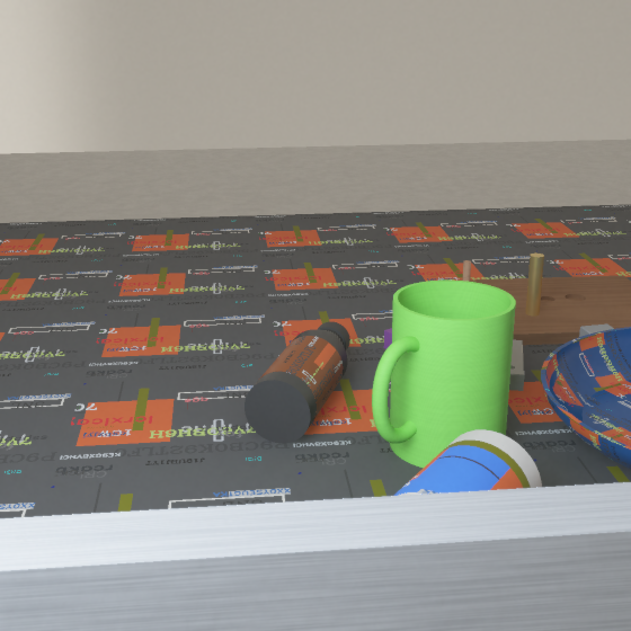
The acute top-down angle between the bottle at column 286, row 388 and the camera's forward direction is 17°.
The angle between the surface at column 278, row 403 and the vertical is 0°.
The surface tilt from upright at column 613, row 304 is 90°.
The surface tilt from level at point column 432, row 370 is 90°.
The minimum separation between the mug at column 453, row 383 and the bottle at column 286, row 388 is 2 in.
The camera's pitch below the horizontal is 20°.
